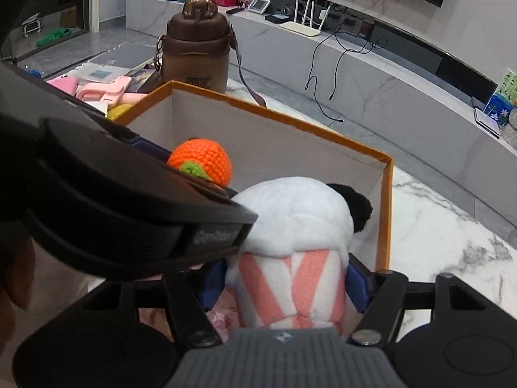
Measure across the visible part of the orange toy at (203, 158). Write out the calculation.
Actual span ≈ 3.9 cm
Opposite edges: (175, 148), (232, 170)
Span in pixels = sqrt((232 - 175)^2 + (170 - 148)^2) = 61 px
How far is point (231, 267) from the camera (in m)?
0.115
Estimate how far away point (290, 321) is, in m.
0.094
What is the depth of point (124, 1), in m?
1.725
